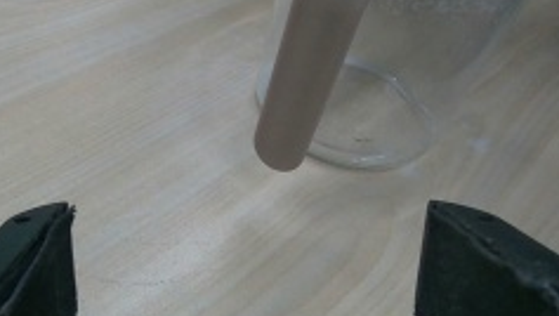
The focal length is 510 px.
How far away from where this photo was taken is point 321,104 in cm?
15.1

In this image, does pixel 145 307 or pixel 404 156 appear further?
pixel 404 156

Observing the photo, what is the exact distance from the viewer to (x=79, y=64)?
0.719 feet

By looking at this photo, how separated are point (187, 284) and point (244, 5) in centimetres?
17.1

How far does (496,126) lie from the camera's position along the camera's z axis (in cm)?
24.8

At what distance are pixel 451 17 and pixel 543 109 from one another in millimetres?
128

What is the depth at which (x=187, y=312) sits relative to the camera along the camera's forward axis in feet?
0.496

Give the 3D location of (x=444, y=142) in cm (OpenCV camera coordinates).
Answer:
(7.0, -0.6, 23.2)

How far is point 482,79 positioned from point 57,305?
24.2 cm

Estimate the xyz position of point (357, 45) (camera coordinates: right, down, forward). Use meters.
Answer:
(0.024, -0.035, 0.169)

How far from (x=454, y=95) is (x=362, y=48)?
0.151 ft

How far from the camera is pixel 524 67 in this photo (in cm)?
28.9

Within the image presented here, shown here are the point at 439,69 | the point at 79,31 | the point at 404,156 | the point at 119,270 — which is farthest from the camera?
the point at 79,31

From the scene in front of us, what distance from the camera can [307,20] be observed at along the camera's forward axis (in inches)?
5.30

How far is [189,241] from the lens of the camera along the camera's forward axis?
0.169m

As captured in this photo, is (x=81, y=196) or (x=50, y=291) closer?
(x=50, y=291)

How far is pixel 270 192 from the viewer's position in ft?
0.630
